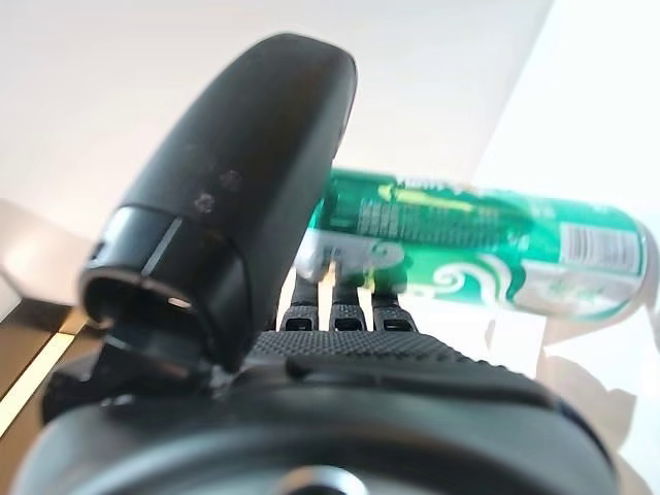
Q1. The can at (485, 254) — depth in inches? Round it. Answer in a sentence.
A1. The can at (485, 254) appears at a camera distance of 5 inches.

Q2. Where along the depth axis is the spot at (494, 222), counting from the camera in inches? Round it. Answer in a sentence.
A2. Looking through the camera, the spot at (494, 222) is about 5 inches away.

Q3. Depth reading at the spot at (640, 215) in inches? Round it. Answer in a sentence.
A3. Measured from the camera, the spot at (640, 215) is 6 inches away.

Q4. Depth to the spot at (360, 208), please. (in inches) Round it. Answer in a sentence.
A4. The camera is separated from the spot at (360, 208) by 5 inches.

